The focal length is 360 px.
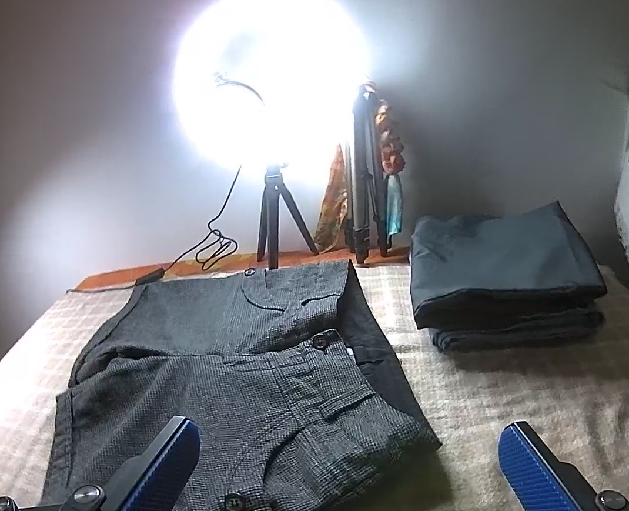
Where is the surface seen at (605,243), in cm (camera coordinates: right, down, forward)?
(61.0, -5.3, 59.5)

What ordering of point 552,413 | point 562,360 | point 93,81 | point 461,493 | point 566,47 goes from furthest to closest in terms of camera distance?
point 93,81 → point 566,47 → point 562,360 → point 552,413 → point 461,493

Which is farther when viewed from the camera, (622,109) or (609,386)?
(622,109)

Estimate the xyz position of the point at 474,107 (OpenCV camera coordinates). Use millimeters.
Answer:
(263, -262, 546)

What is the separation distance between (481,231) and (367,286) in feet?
0.644

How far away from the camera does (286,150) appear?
23.10 inches

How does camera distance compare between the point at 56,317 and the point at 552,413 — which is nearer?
the point at 552,413

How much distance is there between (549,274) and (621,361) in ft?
0.530

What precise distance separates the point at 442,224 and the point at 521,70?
0.325 m

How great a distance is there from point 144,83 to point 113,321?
0.419 meters

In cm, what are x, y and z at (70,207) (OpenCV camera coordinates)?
(-55.6, -13.1, 69.4)

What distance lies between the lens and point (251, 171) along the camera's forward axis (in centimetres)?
61.9

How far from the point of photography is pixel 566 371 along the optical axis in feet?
1.088

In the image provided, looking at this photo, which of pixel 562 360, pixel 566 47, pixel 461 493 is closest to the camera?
pixel 461 493

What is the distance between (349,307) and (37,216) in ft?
2.617

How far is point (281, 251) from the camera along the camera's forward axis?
27.22 inches

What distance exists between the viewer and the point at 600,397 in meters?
0.285

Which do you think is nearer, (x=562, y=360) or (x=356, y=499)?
(x=356, y=499)

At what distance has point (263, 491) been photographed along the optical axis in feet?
0.742

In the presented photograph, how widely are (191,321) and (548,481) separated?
457 millimetres

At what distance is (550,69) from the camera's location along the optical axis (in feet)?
1.604

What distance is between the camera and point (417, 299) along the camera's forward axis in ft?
1.278

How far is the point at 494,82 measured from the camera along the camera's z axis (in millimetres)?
520
